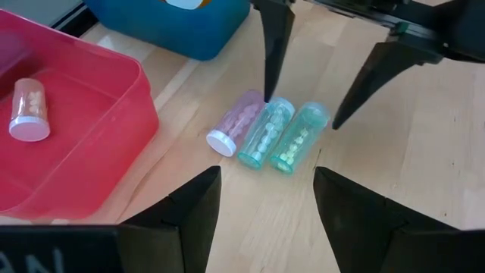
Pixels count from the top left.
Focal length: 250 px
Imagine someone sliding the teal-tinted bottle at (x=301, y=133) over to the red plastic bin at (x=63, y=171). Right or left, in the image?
left

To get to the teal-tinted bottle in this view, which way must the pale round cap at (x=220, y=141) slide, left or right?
right

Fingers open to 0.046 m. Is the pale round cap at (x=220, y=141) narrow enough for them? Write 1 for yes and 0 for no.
1

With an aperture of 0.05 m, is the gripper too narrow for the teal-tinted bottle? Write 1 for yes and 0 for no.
0

